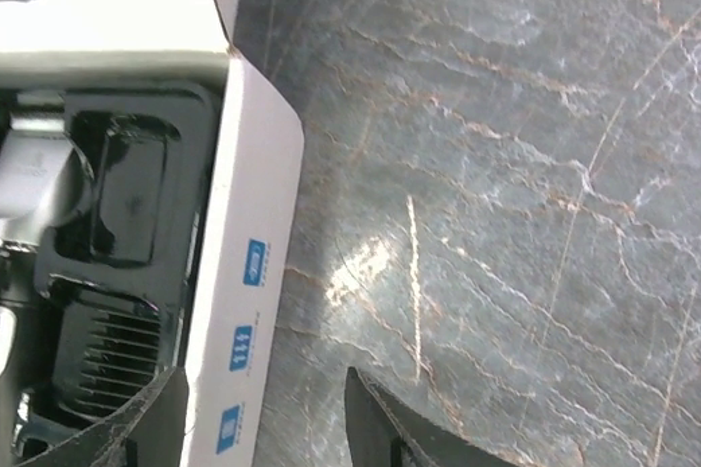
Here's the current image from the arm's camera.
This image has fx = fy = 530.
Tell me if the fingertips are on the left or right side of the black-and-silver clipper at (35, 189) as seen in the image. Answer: Right.
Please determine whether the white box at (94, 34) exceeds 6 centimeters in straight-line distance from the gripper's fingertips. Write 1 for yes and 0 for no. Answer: 1
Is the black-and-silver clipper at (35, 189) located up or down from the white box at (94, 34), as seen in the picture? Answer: Down.
